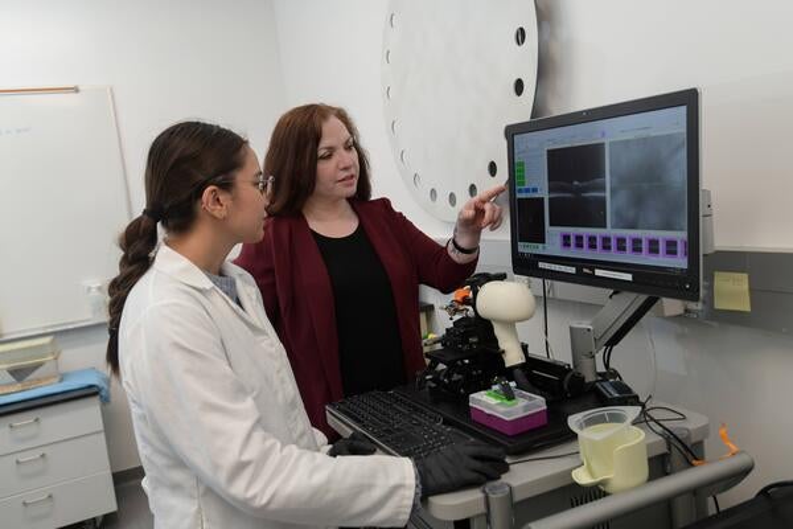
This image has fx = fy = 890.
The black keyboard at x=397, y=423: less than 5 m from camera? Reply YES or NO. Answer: YES
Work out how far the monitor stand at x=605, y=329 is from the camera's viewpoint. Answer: 2.15 m
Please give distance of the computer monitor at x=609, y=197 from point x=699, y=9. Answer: 0.56 m
